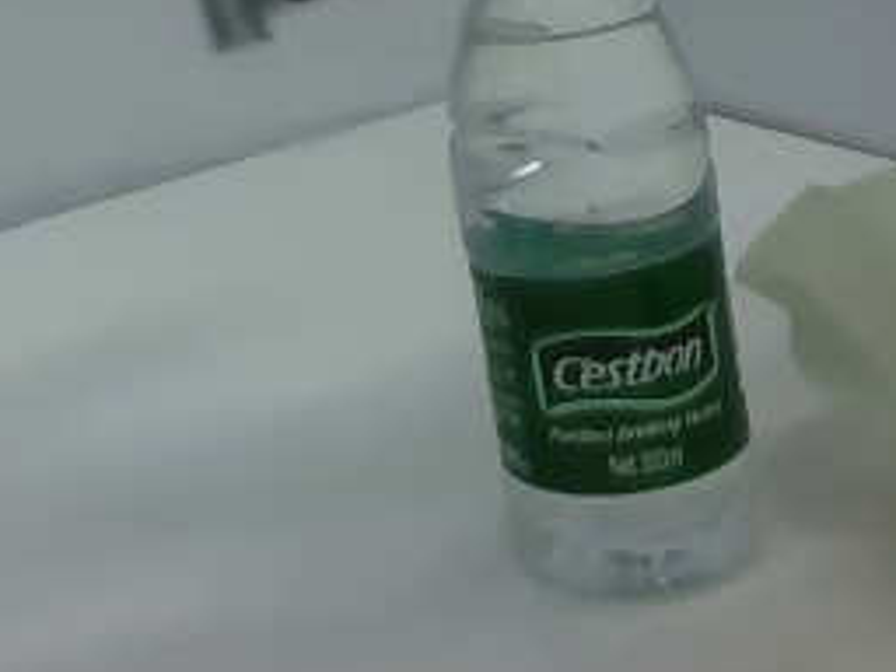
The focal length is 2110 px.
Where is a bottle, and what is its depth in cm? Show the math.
Location: (582, 145)
Edges: (462, 233), (714, 193)
Size in the image = √((714 - 462)² + (233 - 193)²) = 255 px
Physical size ≈ 5.8 cm
Distance from the camera = focal length · physical size / size in the image = 2110 · 5.8 / 255 = 48.0 cm
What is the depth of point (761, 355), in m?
0.63
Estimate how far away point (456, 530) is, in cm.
55.2
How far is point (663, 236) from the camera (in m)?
0.47
